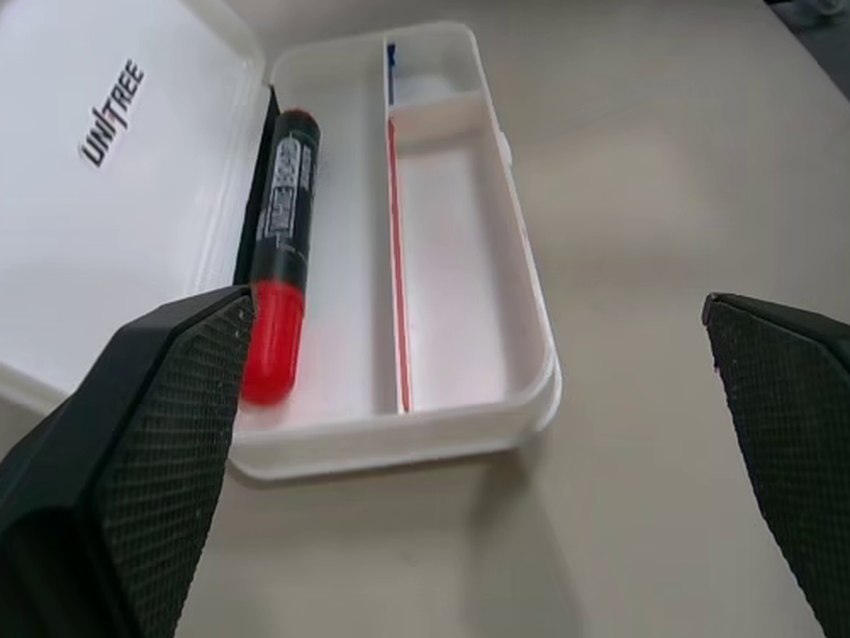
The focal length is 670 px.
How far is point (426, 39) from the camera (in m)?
0.275
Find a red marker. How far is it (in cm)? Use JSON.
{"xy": [280, 251], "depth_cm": 18.2}
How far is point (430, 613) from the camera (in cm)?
13.4
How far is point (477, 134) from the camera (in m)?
0.237
